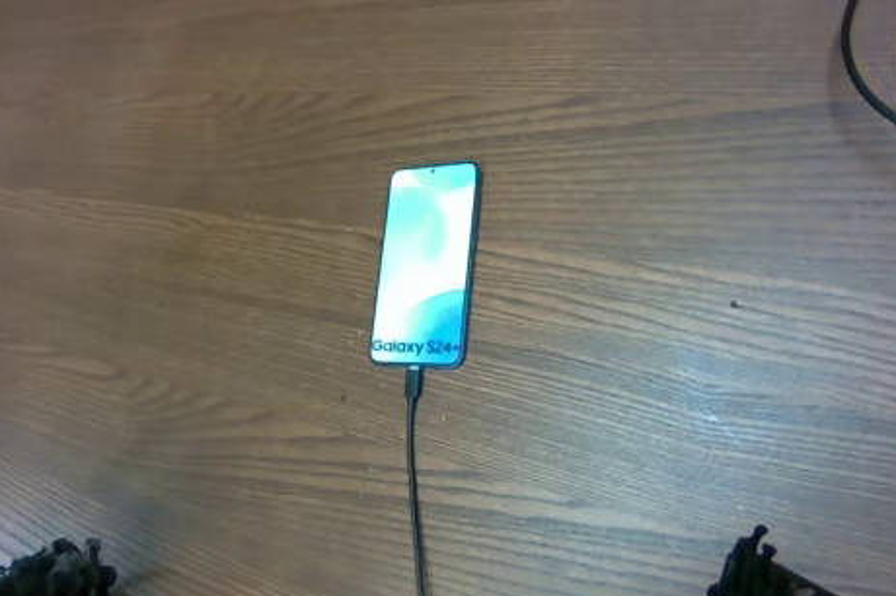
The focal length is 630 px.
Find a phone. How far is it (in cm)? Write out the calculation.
Position in the image: (433, 191)
Edges: (416, 365), (435, 166)
Size in pixels = √((435 − 416)² + (365 − 166)²) = 200 px
Physical size ≈ 15.8 cm
Depth = focal length × physical size ÷ size in pixels = 630 × 15.8 ÷ 200 = 49.8 cm
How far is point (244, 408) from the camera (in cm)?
53.3
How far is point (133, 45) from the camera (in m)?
0.694
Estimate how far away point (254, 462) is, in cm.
51.8
